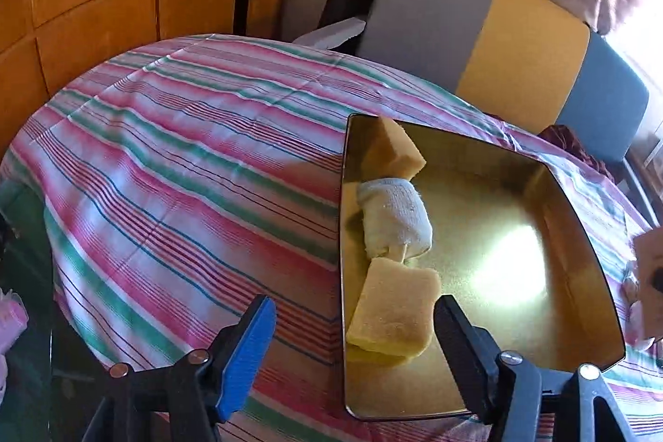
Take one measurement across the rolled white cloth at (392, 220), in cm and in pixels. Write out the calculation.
Real size ≈ 5.5 cm
Edges: (362, 225), (428, 215)
Size in the image = √((428 - 362)² + (225 - 215)²) = 67 px
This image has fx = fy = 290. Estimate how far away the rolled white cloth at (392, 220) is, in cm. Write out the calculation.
Depth = focal length · real size / size in the image = 290 · 5.5 / 67 = 23.8 cm
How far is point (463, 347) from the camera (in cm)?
8.2
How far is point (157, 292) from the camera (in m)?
0.18
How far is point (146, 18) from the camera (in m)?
0.50
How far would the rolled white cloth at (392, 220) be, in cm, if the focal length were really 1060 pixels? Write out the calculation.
Depth = focal length · real size / size in the image = 1060 · 5.5 / 67 = 87.0 cm
